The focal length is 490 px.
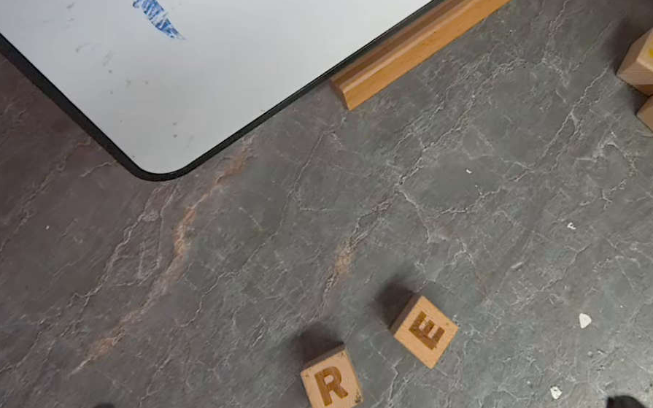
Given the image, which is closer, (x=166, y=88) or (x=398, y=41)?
(x=166, y=88)

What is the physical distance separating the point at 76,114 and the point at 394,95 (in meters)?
0.207

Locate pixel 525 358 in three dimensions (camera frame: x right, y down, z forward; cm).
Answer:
(13.4, 9.4, 33.1)

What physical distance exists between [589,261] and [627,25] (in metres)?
0.175

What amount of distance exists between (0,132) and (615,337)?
449mm

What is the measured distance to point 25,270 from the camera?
0.354 metres

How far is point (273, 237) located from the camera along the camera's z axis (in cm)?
34.9

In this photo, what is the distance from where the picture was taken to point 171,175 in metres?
0.300

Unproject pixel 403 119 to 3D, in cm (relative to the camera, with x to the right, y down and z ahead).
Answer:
(5.8, -6.0, 35.4)

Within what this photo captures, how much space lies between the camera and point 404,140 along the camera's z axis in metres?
0.352

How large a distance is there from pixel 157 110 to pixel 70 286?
153mm

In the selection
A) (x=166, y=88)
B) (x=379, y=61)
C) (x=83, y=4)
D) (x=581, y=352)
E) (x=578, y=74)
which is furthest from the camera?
(x=578, y=74)

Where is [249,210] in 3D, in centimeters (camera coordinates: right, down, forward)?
(-5.2, 0.2, 35.2)

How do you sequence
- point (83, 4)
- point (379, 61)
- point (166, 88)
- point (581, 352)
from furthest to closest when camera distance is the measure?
point (581, 352)
point (379, 61)
point (166, 88)
point (83, 4)

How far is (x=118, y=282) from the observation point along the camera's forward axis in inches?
13.79

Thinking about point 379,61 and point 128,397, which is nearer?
point 379,61

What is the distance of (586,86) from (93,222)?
0.368 metres

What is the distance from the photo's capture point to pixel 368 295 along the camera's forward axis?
1.118 ft

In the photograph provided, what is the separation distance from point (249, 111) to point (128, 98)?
69 millimetres

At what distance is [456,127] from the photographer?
35.1cm

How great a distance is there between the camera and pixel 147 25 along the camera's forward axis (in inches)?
9.03

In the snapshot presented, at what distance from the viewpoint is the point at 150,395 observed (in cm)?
34.0
